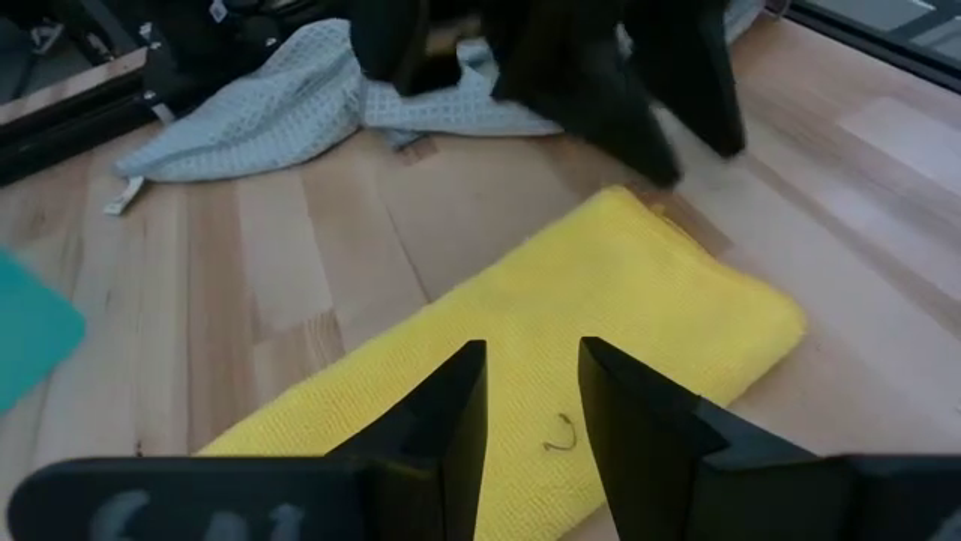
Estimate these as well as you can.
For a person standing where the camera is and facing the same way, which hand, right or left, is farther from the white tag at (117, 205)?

Right

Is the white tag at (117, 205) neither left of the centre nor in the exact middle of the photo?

No

